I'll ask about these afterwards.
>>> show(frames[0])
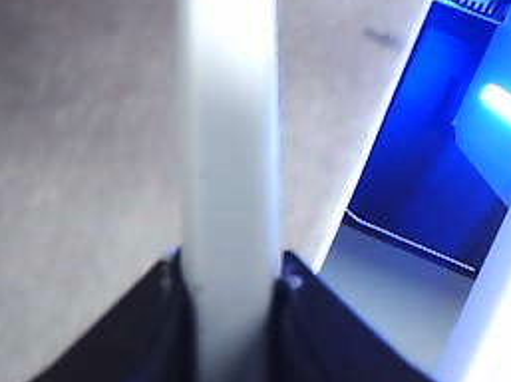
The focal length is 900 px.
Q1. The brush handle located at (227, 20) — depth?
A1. ~104 millimetres

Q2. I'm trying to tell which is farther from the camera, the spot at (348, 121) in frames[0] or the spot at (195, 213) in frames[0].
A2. the spot at (348, 121) in frames[0]

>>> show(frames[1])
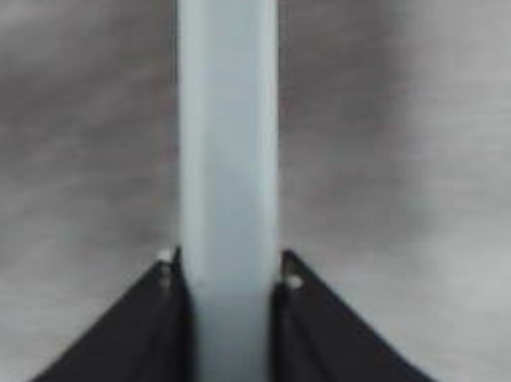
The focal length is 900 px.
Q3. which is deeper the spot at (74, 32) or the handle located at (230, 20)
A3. the spot at (74, 32)

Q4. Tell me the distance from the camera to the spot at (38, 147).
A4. ~181 millimetres

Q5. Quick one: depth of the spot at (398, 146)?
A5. ~190 millimetres

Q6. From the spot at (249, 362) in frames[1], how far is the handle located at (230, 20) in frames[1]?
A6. ~43 millimetres

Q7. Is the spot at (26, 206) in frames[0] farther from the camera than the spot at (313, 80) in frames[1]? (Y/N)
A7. Y

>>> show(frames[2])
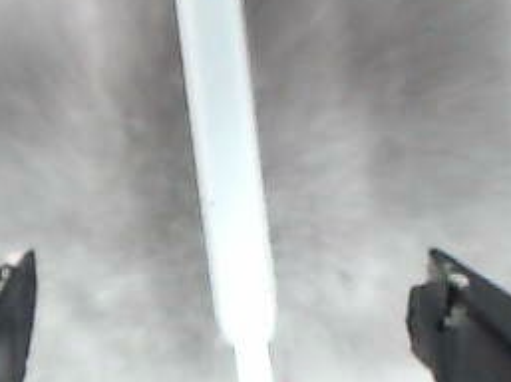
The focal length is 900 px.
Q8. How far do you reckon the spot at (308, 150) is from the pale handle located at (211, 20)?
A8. ~36 millimetres

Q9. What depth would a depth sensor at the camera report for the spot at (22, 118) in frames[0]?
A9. ~228 millimetres

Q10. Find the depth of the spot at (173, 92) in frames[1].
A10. ~185 millimetres

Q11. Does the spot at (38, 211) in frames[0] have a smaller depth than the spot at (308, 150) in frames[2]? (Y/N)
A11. N

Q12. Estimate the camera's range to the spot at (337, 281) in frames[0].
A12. ~920 millimetres

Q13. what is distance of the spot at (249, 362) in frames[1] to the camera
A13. ~117 millimetres

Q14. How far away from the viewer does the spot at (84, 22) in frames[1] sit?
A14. ~183 millimetres

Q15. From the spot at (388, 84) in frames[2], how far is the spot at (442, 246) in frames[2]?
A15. ~37 millimetres

